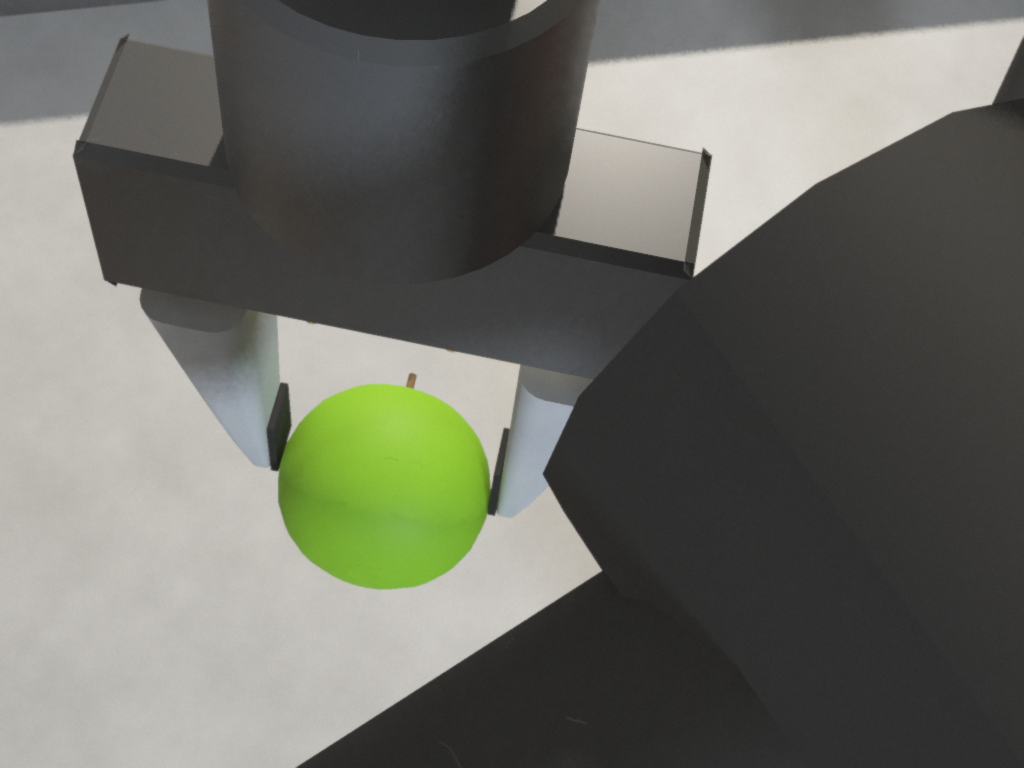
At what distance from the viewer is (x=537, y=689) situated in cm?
24.2

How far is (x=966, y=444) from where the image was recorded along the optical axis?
20.3cm

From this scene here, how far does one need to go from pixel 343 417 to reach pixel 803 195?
25.7 centimetres

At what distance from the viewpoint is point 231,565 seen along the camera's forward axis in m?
0.832

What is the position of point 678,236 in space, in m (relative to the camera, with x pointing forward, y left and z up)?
(0.339, -0.035, 0.031)

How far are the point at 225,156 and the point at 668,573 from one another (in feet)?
0.514

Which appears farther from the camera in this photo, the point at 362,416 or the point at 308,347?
the point at 308,347

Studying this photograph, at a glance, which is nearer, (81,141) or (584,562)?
(81,141)

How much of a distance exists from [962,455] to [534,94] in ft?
0.380

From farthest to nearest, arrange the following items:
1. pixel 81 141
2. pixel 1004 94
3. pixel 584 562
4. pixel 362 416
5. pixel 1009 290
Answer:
pixel 584 562, pixel 1004 94, pixel 362 416, pixel 81 141, pixel 1009 290

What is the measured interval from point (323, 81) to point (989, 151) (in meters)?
0.113

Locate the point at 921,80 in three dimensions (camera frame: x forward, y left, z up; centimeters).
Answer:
(97.0, -24.6, 18.2)

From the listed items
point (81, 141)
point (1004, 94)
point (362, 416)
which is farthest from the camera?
point (1004, 94)

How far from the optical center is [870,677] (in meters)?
0.206

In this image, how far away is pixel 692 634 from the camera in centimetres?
23.0

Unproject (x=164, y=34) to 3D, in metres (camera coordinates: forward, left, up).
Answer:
(0.978, 0.211, 0.212)

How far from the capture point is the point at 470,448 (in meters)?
0.464

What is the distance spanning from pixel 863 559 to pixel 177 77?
0.205 m

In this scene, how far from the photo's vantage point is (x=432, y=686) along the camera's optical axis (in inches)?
10.41

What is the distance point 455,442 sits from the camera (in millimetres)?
460

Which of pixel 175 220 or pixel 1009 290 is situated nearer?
pixel 1009 290

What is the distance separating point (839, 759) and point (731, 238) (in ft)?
2.385

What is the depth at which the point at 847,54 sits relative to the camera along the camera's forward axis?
3.208ft
